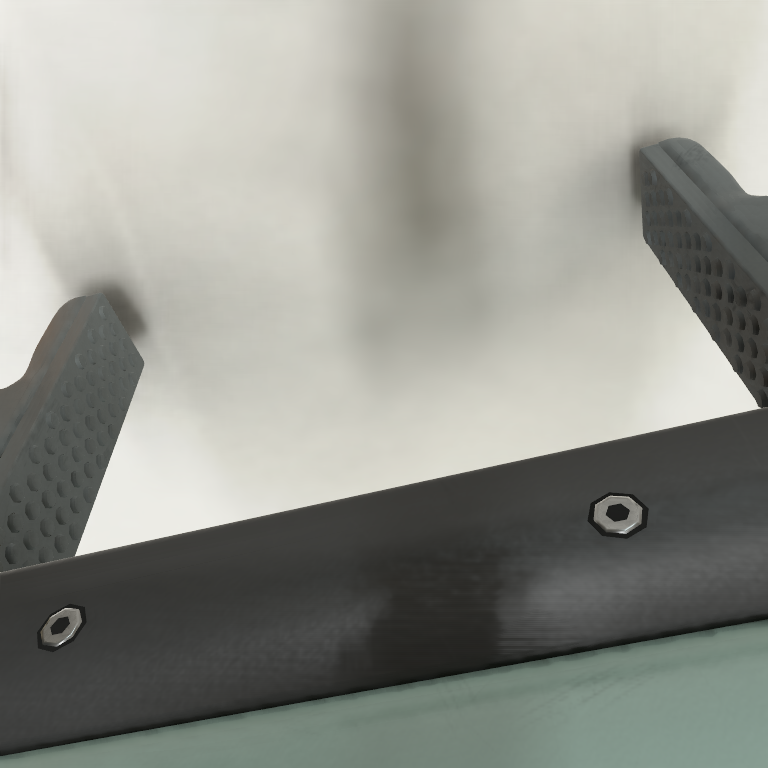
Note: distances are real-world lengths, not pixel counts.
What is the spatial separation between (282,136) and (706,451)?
10.8cm

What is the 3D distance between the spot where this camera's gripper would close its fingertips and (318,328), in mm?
26

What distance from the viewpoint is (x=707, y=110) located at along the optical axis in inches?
5.58

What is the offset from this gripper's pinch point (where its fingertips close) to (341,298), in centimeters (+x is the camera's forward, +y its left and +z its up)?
(1.5, 0.7, -0.5)

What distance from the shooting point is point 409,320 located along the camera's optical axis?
17.0cm

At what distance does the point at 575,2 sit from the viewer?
0.423 ft

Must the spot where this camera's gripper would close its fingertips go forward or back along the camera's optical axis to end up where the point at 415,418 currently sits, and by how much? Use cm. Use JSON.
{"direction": "forward", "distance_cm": 3.8}

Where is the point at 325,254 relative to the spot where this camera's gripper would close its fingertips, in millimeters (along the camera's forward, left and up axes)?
(8, 10, 3)

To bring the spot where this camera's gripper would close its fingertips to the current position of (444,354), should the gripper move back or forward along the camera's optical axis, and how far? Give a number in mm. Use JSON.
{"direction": "forward", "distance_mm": 26}

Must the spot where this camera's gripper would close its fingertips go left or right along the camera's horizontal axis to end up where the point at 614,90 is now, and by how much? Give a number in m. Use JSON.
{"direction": "right", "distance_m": 0.047}

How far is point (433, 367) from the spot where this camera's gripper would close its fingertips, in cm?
3.8

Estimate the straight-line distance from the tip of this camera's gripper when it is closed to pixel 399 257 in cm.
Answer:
1.1

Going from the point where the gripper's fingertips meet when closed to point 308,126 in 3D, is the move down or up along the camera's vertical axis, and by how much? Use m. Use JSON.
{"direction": "up", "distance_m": 0.025}

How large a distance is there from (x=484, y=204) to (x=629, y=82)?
0.116ft

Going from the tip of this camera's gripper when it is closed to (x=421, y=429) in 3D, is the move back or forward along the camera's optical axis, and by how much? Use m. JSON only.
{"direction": "forward", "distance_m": 0.041}

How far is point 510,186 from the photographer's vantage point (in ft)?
0.492

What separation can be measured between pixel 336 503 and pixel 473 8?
10.1cm

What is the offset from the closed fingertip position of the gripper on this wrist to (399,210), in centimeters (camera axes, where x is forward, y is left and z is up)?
(0.2, -0.6, 1.2)

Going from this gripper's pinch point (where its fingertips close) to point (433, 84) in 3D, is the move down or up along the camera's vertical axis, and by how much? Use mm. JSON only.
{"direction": "up", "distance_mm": 32}

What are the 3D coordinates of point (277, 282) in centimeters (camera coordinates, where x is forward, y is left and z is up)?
(16.2, 2.4, 2.3)
